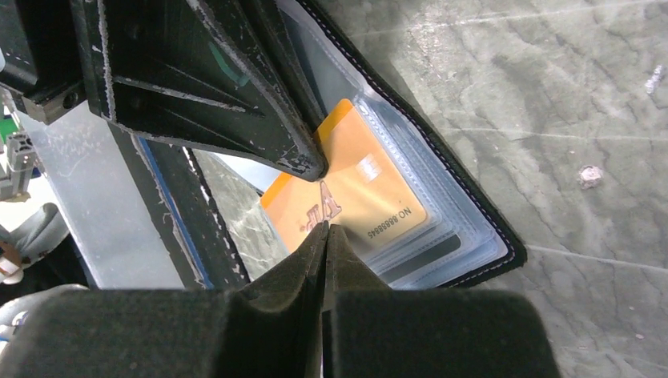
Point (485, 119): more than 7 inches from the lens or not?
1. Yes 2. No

2.

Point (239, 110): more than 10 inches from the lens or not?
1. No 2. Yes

1.

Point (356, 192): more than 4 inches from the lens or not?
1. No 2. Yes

2.

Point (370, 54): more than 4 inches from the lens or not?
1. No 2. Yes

2.

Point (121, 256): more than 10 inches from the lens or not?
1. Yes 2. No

1.

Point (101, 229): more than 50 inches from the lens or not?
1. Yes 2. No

2.

